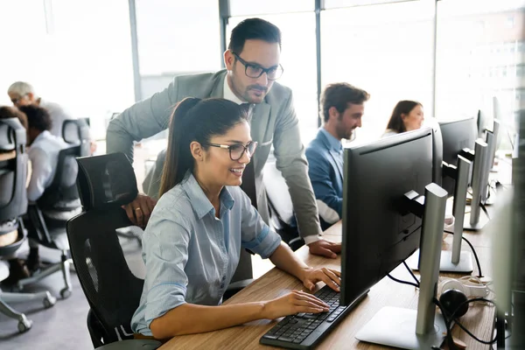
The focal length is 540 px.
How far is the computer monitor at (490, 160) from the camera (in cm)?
198.3
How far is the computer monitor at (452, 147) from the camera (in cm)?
191.0
